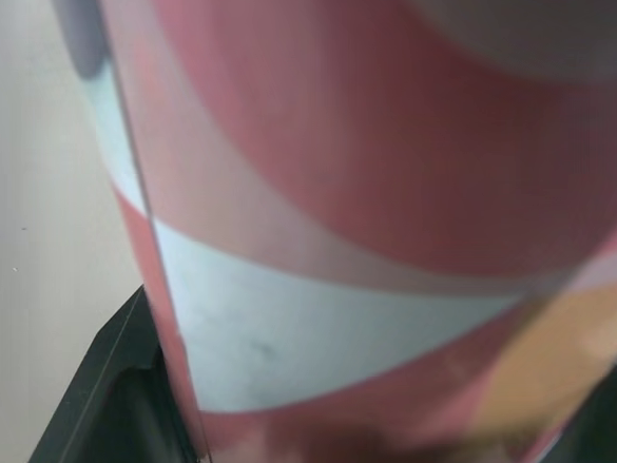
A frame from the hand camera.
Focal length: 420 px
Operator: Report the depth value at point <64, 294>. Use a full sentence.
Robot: Point <64, 294> sits 12.5cm from the camera.
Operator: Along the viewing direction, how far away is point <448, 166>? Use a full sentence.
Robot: Point <448, 166> lies at roughly 4.4cm from the camera.
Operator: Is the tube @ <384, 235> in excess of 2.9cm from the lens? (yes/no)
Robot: yes
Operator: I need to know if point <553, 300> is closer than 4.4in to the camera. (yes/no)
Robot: yes
